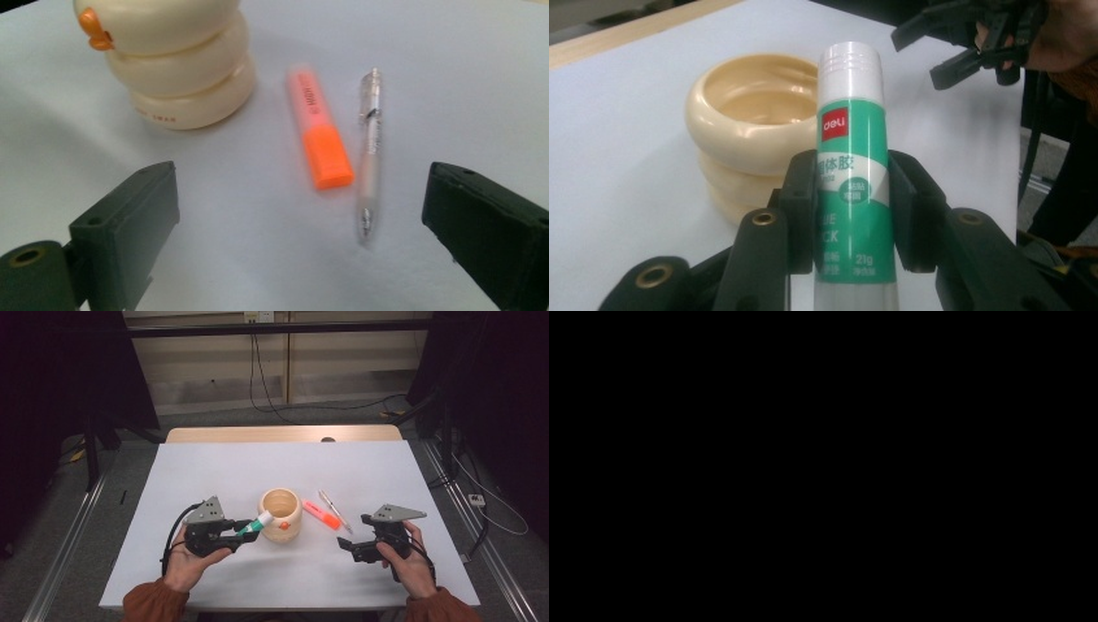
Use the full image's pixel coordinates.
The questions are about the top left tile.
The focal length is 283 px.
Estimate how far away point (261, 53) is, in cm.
27.3
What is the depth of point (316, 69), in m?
0.250
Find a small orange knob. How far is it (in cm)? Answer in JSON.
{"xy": [93, 29], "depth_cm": 14.9}
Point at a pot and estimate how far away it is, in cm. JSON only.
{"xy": [176, 61], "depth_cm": 16.9}
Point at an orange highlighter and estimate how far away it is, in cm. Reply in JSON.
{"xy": [320, 136], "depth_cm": 18.2}
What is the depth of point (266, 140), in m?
0.203
